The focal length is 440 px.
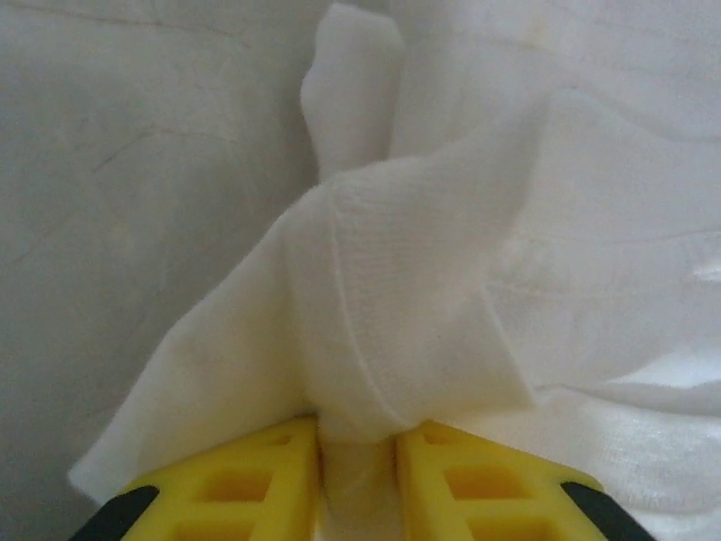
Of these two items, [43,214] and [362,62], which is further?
[362,62]

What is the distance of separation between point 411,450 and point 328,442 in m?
0.01

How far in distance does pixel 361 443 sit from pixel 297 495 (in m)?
0.02

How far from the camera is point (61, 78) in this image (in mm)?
58

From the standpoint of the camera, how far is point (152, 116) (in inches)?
2.57

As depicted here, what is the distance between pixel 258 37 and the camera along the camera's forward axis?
0.07 m

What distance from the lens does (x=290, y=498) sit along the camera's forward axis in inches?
2.43

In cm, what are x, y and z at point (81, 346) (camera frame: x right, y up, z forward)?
(-4.1, -1.1, 6.6)

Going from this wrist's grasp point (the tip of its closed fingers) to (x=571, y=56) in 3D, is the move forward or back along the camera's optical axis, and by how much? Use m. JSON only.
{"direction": "forward", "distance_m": 0.023}

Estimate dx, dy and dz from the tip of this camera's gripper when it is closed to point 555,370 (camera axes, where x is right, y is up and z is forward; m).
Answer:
(0.050, 0.011, 0.017)

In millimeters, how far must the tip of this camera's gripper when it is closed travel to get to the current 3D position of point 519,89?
90

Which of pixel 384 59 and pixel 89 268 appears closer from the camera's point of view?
pixel 89 268

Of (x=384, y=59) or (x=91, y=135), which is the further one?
(x=384, y=59)

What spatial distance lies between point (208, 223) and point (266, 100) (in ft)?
0.07

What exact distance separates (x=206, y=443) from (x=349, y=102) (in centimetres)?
6.5

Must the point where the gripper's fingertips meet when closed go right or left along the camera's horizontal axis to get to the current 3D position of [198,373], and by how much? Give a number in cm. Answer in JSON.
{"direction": "left", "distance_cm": 2.5}

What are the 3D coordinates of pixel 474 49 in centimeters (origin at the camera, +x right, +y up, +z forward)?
(2.7, 5.0, 9.8)

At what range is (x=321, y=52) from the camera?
0.08m

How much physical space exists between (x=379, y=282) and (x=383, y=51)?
1.80 inches

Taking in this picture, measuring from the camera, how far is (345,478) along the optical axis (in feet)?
0.26

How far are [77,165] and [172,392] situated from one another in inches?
1.39

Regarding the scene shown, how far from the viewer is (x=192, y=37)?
0.216ft

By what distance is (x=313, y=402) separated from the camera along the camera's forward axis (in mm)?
78

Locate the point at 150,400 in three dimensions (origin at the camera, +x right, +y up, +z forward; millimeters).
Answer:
(-30, -19, 66)

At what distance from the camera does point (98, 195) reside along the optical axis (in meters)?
0.06
